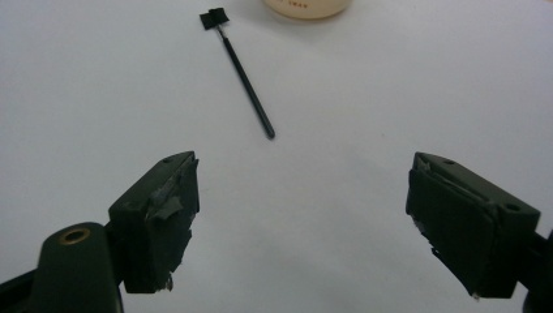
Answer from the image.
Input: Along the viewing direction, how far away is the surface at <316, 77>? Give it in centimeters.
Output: 24 cm
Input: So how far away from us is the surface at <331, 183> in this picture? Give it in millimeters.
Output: 192 mm
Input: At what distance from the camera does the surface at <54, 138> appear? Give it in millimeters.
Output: 208 mm
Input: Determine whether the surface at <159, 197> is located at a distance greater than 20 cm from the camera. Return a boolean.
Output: false
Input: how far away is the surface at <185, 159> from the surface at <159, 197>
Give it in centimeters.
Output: 2 cm
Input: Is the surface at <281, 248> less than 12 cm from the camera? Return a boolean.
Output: false
